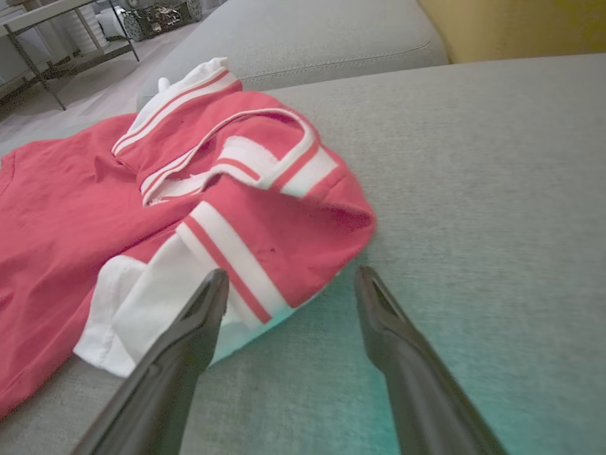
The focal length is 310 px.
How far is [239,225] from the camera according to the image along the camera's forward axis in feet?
0.380

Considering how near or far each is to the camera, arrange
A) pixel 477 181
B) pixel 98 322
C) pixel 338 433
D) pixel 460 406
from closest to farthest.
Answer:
pixel 460 406
pixel 338 433
pixel 98 322
pixel 477 181

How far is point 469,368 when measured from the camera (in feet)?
0.369

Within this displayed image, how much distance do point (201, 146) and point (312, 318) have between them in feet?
0.460

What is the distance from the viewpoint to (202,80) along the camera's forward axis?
0.954ft

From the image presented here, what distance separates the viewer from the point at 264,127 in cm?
14.5

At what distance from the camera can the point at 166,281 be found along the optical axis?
0.113m

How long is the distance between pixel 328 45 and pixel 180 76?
0.255m

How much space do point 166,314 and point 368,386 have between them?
0.080 meters

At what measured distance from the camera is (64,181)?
24.7 cm

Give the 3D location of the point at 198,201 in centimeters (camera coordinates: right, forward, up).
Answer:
(-5.5, 16.3, 1.4)

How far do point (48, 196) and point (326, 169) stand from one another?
0.245m

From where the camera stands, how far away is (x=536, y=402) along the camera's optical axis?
0.336 feet

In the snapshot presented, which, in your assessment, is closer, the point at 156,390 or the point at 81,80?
the point at 156,390

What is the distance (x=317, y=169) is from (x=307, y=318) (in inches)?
2.52

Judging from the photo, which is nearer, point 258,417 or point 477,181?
point 258,417

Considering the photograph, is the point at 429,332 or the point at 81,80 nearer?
the point at 429,332

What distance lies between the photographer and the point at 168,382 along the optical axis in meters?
0.066

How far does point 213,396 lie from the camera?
11.9cm

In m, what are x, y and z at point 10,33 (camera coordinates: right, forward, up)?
(-1.467, 1.486, 0.979)

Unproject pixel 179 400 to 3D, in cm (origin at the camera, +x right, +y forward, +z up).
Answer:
(-2.8, 6.7, -4.0)

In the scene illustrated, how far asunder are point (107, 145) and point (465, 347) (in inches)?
11.57

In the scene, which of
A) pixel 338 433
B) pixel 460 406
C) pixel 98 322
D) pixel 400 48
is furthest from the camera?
pixel 400 48
